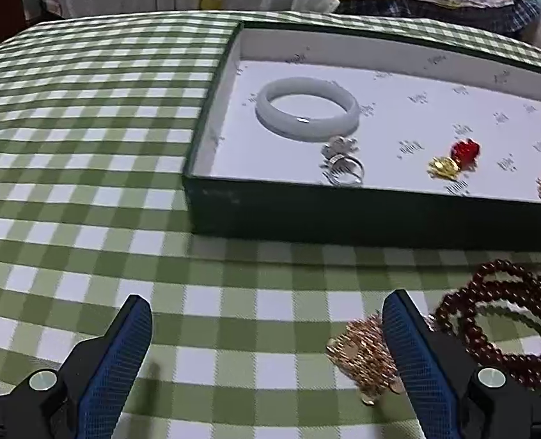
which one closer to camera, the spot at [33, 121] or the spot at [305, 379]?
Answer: the spot at [305, 379]
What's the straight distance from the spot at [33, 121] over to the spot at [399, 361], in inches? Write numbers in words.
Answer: eleven inches
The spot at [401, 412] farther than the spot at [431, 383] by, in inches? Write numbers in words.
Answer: two inches
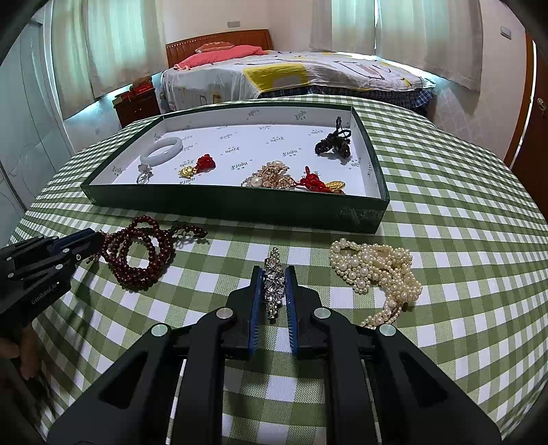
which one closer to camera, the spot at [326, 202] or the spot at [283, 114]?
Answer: the spot at [326, 202]
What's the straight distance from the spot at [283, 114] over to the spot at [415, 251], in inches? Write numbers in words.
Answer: ten inches
